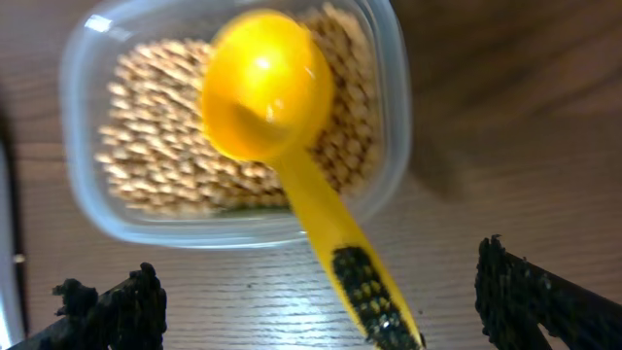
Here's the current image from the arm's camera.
[INFO] tool tip to the bowl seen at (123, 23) along axis (metres): 0.10
[INFO] L/R of the yellow scoop w.r.t. gripper: left
[INFO] forward gap from fingertips along the gripper's pointing direction to the yellow scoop (metres): 0.09
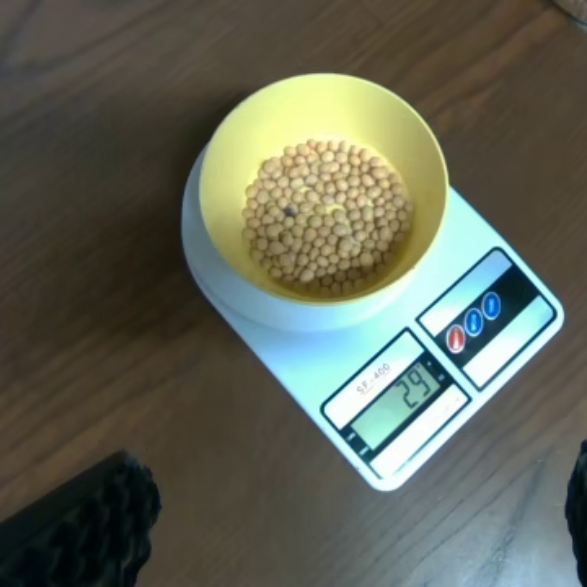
[INFO] tool tip to the pale yellow bowl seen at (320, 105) along axis (metres): 0.23
[INFO] L/R of the white scale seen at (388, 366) w.r.t. gripper: right
[INFO] forward gap from fingertips along the gripper's pointing direction to the white scale (metres): 0.18
